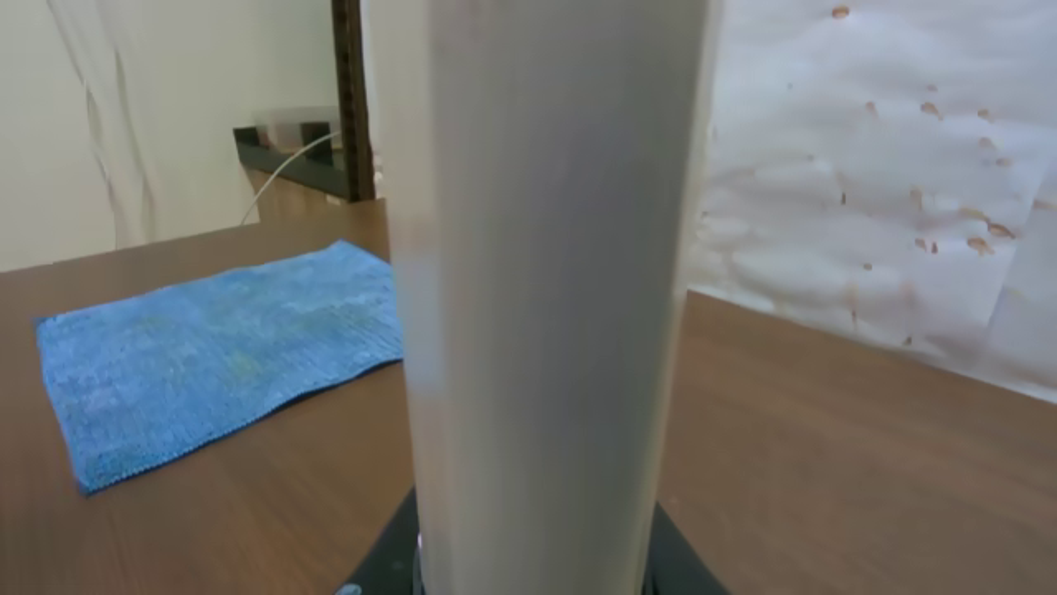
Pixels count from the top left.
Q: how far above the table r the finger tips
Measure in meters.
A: 0.153 m
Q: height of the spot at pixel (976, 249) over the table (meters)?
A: 0.091 m
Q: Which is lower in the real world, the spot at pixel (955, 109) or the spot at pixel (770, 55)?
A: the spot at pixel (955, 109)
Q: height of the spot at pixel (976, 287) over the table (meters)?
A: 0.065 m
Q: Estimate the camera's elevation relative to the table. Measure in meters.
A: 0.223 m
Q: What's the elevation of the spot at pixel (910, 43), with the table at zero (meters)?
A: 0.223 m
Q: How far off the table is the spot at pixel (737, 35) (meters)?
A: 0.231 m
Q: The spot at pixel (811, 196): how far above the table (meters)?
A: 0.109 m
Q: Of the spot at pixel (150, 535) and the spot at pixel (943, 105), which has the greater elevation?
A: the spot at pixel (943, 105)
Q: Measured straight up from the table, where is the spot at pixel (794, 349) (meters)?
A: 0.000 m
